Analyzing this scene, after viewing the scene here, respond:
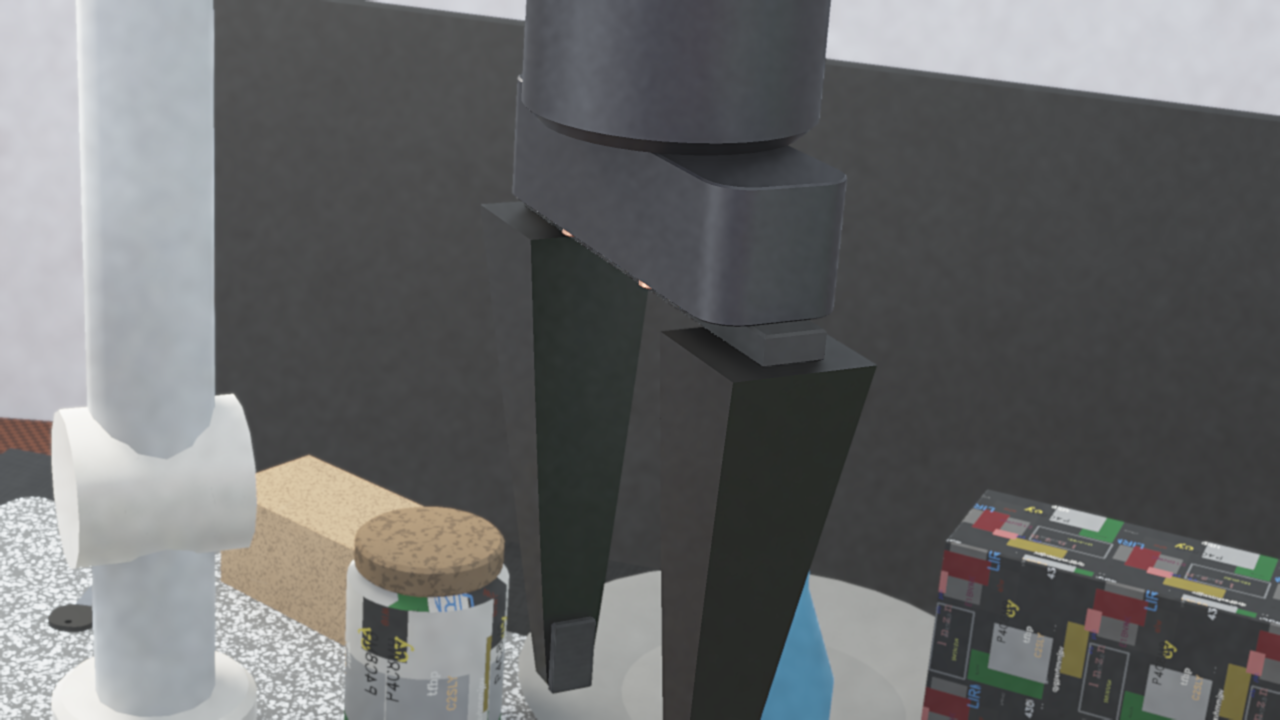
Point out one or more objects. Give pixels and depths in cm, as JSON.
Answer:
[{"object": "key", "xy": [73, 615], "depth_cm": 106.7}]

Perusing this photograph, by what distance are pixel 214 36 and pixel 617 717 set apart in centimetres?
66.1

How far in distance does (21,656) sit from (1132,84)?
271.9cm

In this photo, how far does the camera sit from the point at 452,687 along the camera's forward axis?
3.054 feet

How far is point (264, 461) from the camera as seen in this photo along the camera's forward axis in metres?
1.531

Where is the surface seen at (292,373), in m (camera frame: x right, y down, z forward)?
(-0.262, 0.010, 1.500)

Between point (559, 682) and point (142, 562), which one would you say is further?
point (142, 562)

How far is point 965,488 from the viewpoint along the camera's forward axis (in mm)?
1386

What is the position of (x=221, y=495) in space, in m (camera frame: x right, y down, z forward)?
(-0.186, 0.060, 0.885)

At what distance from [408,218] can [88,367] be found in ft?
1.876

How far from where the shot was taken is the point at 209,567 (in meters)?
0.914

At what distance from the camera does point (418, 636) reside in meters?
0.918

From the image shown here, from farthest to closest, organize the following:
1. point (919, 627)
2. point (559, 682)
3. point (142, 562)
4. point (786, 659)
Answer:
point (919, 627) > point (142, 562) > point (786, 659) > point (559, 682)

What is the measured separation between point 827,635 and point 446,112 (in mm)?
502

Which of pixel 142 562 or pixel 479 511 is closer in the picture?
pixel 142 562

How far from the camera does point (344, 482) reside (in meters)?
1.116

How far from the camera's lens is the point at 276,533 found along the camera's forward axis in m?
1.079

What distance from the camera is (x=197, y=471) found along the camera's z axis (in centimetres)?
87.9
